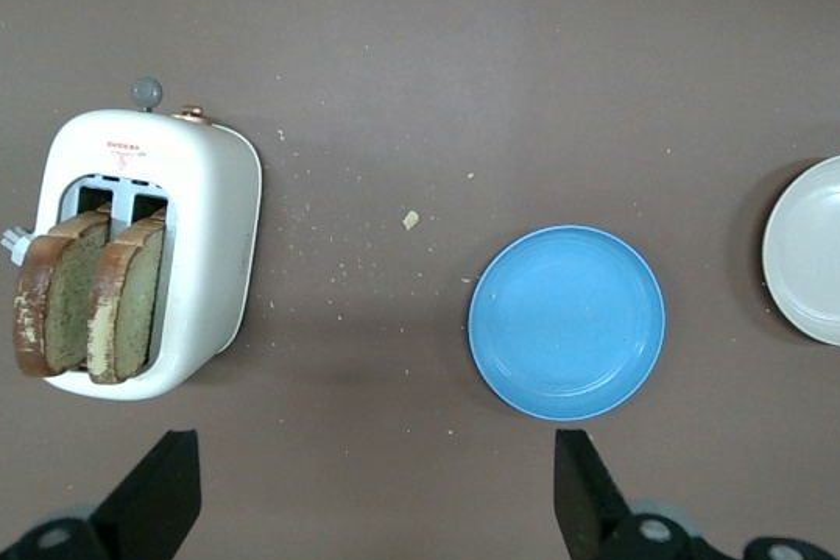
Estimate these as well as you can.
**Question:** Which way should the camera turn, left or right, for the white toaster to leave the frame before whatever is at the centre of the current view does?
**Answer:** right

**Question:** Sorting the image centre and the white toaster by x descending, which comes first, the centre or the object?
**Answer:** the centre

